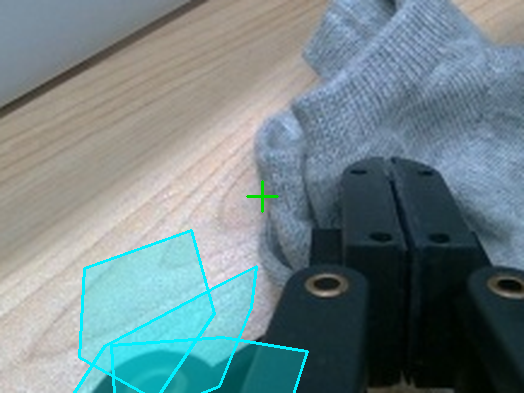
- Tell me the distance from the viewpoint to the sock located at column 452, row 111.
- 110 mm.
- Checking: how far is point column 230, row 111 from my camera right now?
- 146 mm.
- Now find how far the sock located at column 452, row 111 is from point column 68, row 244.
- 93 mm.
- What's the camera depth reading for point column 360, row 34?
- 119 mm.
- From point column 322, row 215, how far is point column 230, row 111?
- 54 mm.
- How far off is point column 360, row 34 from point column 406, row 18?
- 12 mm.
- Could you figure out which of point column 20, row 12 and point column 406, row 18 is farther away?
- Point column 20, row 12.
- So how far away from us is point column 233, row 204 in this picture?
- 130 mm.
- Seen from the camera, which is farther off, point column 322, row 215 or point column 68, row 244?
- Point column 68, row 244.
